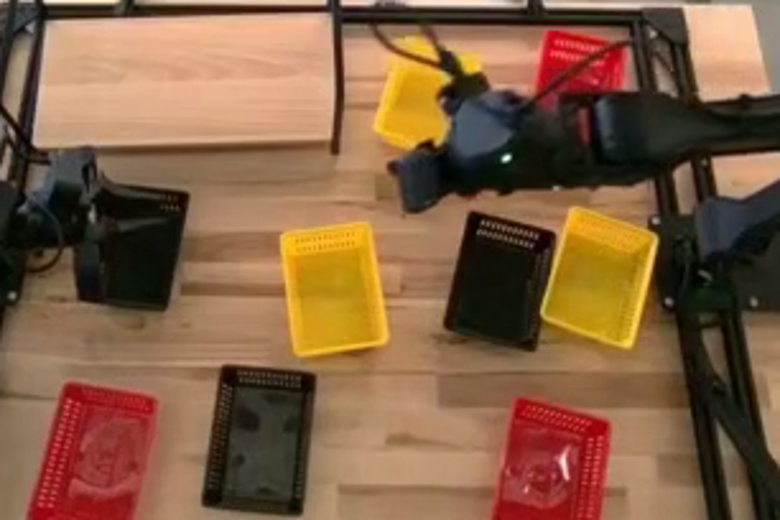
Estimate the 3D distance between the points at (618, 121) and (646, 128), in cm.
2.3
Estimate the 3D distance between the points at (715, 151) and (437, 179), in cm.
23.6
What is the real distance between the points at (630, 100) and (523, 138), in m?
0.105
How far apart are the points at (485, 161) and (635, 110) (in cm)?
14.2
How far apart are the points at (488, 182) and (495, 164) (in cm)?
2.4
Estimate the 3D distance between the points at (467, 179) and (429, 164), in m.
0.055
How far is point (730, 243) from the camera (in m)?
0.884
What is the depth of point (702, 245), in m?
0.913
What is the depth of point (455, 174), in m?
0.785
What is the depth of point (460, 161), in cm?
77.7
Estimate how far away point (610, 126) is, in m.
0.679
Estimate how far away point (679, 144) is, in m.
0.663
